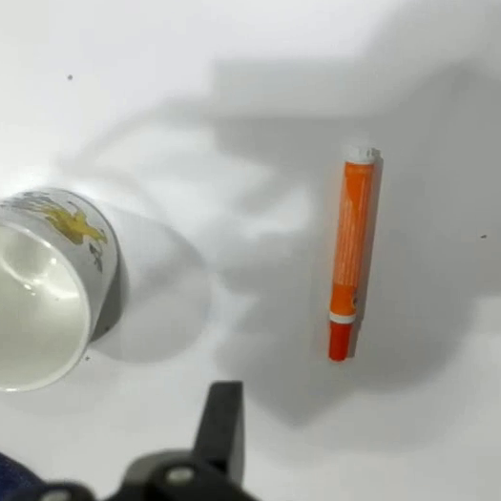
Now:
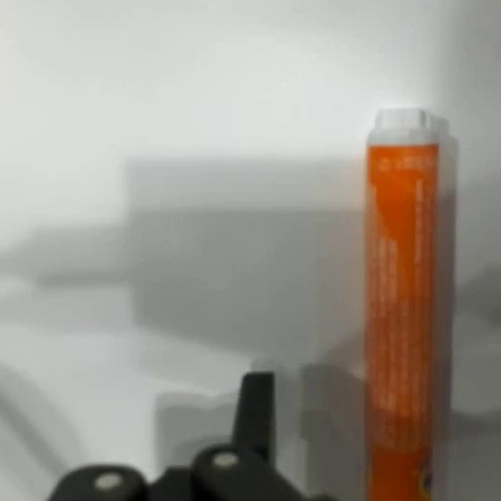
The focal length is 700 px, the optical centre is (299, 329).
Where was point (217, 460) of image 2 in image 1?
on the gripper
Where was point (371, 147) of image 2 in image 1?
[346, 162]
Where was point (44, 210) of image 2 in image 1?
[206, 169]
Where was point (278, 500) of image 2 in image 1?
on the gripper
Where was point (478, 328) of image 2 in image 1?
[384, 239]
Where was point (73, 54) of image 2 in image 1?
[228, 108]
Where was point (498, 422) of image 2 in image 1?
[389, 281]
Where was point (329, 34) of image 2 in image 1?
[335, 112]
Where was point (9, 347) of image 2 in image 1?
[182, 226]
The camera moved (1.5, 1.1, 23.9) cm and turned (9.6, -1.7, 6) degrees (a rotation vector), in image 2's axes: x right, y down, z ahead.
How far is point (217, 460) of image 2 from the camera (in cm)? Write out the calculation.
Same point in image 1: it moves with the camera, so can't triangulate
Depth by eye ~ 11.8 cm
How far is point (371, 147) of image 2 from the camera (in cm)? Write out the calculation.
Same point in image 1: (346, 162)
Lens distortion: small
Without the rotation = (346, 162) rotated by (-9.6, 1.7, -6) degrees = (354, 277)
Parallax in y = 277 - 147 = 130 px
Pixels from centre = 277 - 329 = -52 px
Depth = (focal length * move down - pixels from centre * move ahead) / parallax = (700 * 1.1 - (-52) * 23.9) / 130 = (770 - (-1242.8)) / 130 = 2012.8 / 130 = 15.5 cm
